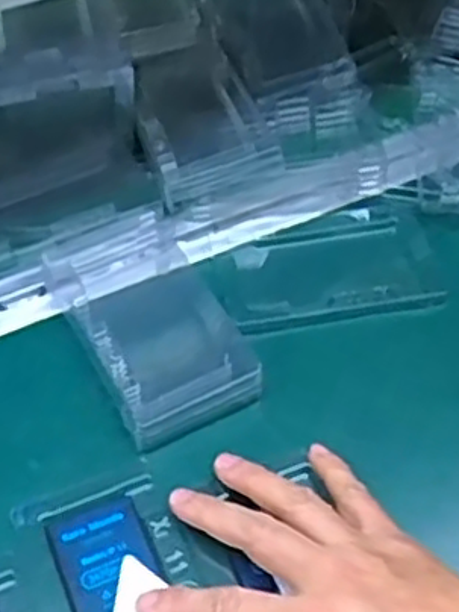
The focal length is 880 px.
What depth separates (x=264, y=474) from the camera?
41.5 centimetres

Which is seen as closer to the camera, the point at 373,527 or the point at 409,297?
the point at 373,527

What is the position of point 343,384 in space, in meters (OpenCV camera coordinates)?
(0.061, 0.042, 0.480)

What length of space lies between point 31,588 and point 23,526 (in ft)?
0.102

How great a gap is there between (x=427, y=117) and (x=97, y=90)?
0.232 meters

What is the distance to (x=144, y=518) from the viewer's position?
1.392 ft

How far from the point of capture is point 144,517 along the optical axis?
425mm

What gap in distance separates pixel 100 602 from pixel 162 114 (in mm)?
310

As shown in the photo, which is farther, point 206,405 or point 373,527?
point 206,405

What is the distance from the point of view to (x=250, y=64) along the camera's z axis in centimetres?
59.3

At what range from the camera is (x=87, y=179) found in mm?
554

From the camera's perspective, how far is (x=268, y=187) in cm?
55.1

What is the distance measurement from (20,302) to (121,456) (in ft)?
0.408

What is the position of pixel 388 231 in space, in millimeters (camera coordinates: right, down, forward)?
(98, -46, 548)

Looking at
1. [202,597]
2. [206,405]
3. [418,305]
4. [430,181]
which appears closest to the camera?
[202,597]

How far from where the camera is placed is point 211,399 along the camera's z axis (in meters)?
0.457

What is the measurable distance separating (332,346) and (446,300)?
0.073 m

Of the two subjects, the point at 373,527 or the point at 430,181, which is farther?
the point at 430,181

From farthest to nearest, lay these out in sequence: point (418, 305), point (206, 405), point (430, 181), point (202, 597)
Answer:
point (430, 181) → point (418, 305) → point (206, 405) → point (202, 597)

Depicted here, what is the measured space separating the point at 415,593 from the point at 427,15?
0.477 meters

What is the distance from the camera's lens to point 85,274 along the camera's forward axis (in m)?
0.510

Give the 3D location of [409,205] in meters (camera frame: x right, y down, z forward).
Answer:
(0.112, -0.063, 0.557)

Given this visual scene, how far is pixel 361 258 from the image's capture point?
0.535 metres
